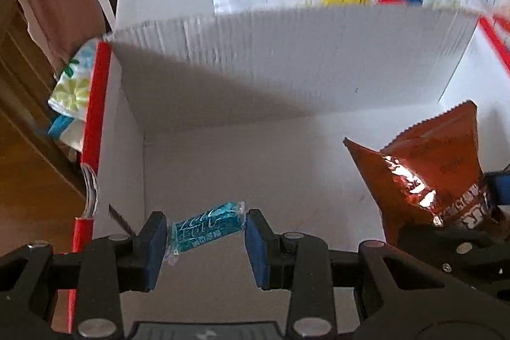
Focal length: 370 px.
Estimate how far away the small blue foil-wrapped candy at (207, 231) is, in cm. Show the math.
Actual size ≈ 1.2 cm
Endpoints: (201, 214), (211, 242)
Size in pixels = sqrt((211 - 201)^2 + (242 - 214)^2) = 30 px
Depth = focal length * actual size / size in pixels = 370 * 1.2 / 30 = 14.8 cm
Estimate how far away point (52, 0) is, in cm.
58.3
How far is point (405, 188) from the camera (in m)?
0.15
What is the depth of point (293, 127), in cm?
29.3
